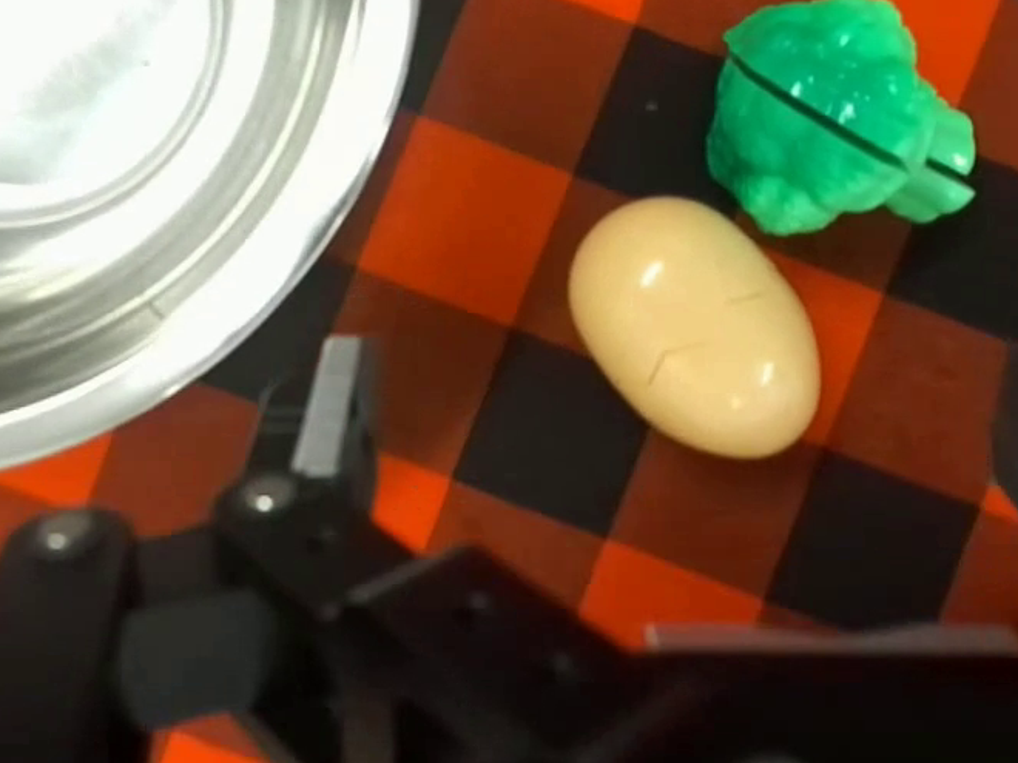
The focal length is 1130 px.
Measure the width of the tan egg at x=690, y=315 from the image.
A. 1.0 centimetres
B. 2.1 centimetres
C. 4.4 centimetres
C
